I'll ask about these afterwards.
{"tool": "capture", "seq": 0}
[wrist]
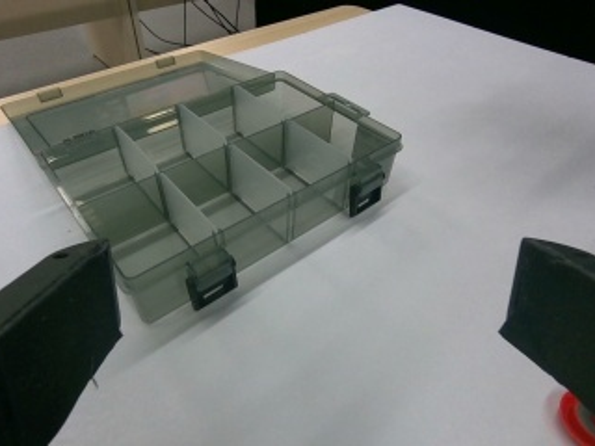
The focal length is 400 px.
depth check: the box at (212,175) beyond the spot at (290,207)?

Yes.

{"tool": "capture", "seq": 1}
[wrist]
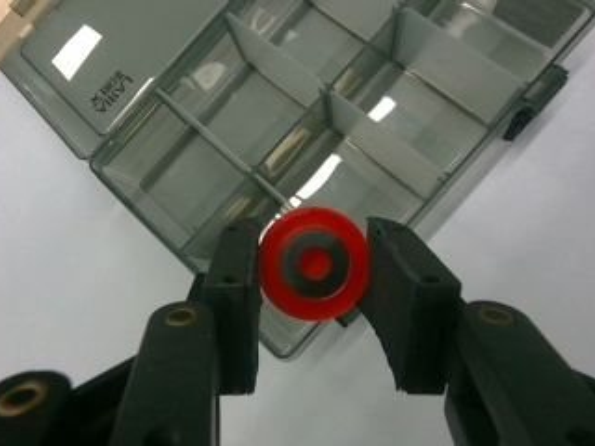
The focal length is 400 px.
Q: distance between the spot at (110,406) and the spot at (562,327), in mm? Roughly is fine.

194

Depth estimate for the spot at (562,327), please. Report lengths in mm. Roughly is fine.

185

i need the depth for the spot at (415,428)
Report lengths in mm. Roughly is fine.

187

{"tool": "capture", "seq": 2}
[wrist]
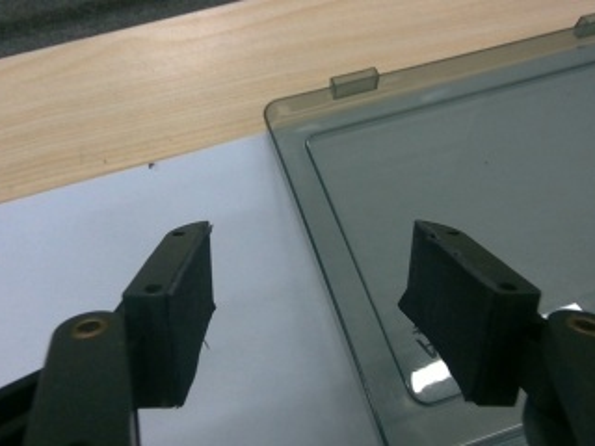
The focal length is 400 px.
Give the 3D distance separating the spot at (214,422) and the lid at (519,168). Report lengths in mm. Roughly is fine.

150

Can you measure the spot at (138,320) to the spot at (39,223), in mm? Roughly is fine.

114

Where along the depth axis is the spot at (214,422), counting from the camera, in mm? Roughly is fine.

132

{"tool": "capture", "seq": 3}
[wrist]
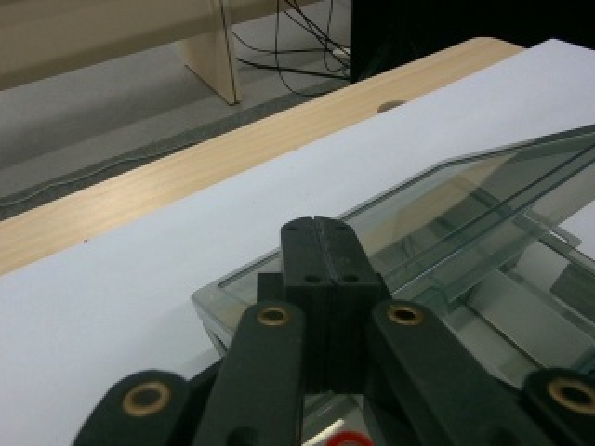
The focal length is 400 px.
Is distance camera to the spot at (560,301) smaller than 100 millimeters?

No.

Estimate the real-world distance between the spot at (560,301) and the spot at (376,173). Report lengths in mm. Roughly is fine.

164

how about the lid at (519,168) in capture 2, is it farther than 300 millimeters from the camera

No.

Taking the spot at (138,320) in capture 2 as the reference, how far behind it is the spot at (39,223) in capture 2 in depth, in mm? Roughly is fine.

85

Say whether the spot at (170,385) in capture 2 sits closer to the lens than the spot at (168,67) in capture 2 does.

Yes.

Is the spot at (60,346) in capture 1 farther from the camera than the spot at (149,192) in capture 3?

No.

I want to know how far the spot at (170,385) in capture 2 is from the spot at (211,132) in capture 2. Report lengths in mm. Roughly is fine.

143

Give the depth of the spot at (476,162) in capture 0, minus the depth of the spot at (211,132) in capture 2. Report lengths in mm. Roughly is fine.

136

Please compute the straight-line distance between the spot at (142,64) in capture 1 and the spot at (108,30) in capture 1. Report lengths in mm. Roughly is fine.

36

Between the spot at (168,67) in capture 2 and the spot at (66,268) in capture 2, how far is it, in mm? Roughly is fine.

114

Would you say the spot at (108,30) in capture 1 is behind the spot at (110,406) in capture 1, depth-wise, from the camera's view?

Yes.

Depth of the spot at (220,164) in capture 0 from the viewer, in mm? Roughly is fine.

257

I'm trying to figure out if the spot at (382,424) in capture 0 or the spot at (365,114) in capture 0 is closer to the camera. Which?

spot at (382,424) in capture 0

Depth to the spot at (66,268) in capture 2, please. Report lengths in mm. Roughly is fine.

147

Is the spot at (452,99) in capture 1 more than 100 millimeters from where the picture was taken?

Yes.

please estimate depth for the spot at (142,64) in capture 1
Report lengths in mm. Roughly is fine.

228

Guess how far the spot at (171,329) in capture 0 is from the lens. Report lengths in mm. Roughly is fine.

200

